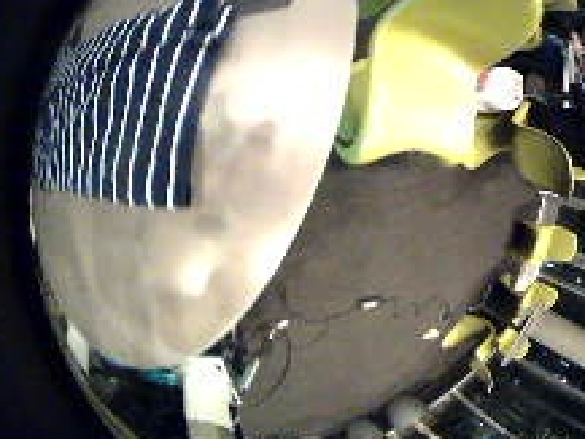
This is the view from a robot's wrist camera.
the spot at pixel (x=384, y=127) camera range ... 501mm
camera-to-spot at pixel (x=473, y=109) distance ... 486mm
distance between the spot at pixel (x=400, y=340) and the spot at pixel (x=500, y=329) ... 1770mm
